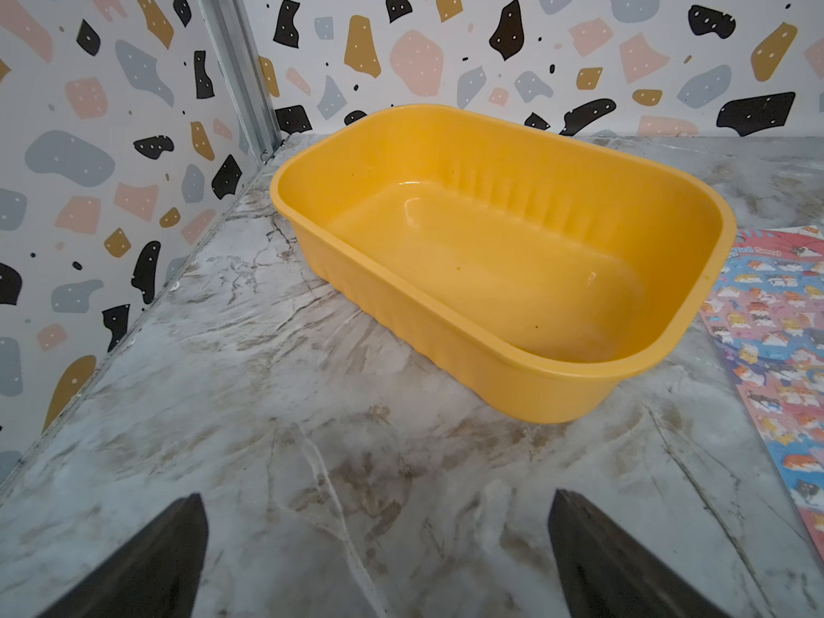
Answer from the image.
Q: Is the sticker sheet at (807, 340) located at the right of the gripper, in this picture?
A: yes
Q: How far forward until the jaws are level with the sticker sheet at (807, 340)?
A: 11 centimeters
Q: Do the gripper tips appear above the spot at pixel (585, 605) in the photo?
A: yes
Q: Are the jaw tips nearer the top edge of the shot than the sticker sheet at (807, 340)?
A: no
